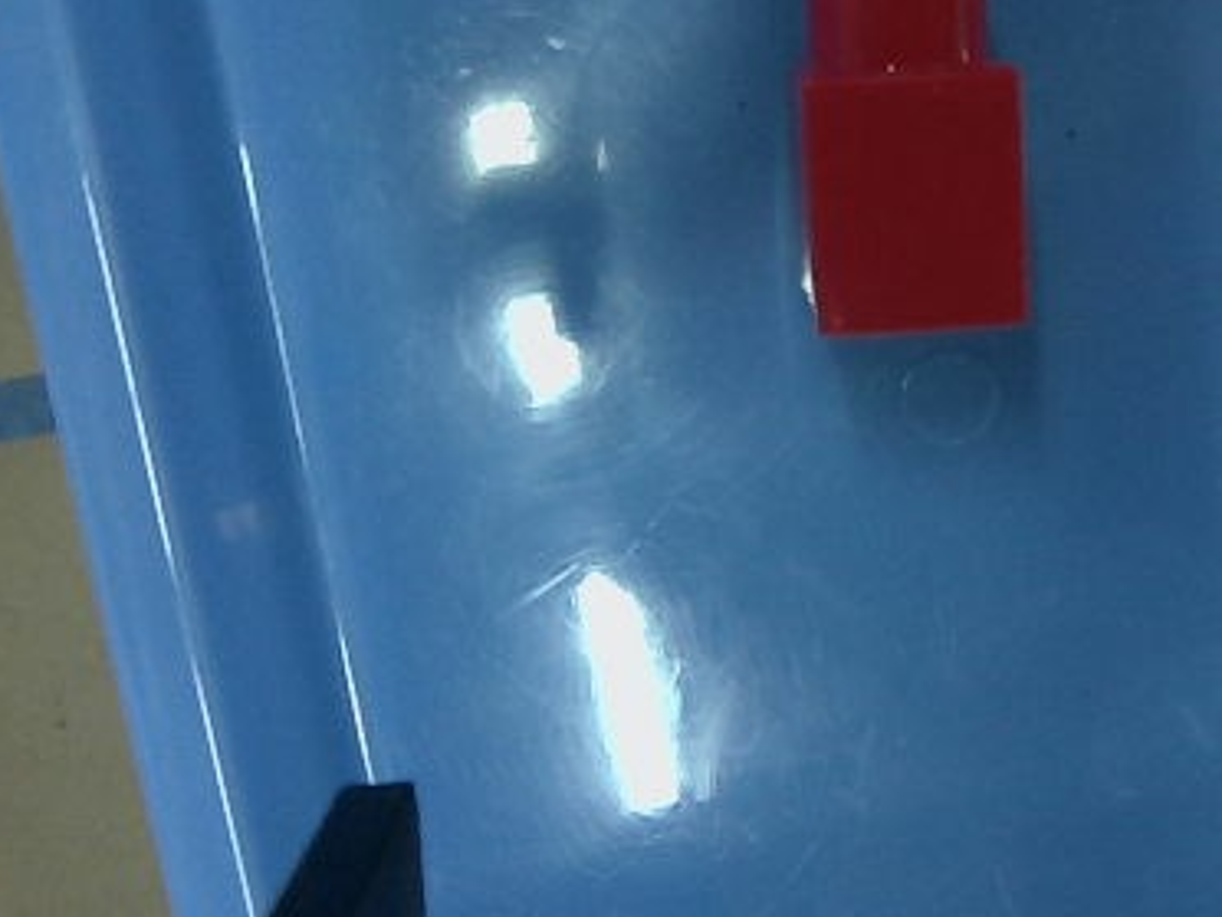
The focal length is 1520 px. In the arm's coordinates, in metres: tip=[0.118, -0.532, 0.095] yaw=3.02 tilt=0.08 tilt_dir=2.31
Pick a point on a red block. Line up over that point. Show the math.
Red block: at (914, 175)
Going straight down, the gripper lands at: (801, 515)
Error right in the image ≈ 0.014 m
Error up in the image ≈ 0.060 m
Image right, in the arm's axes = (cos(yaw), sin(yaw)) = (cos(3.02), sin(3.02)) = (-0.993, 0.121)
Image up, in the arm's axes = (-sin(yaw), cos(yaw)) = (-0.121, -0.993)
Move = error right × image right + error up × image up = 0.014 × (-0.993, 0.121) + 0.060 × (-0.121, -0.993) = (-0.021, -0.058) m
Goal = tip + move = (0.118, -0.532) + (-0.021, -0.058) = (0.097, -0.590) m
Length of the move = √((-0.021)² + (-0.058)²) = 0.062 m
Lined up before moving (within 0.02 m)? 0.062 ≥ 0.02, so no
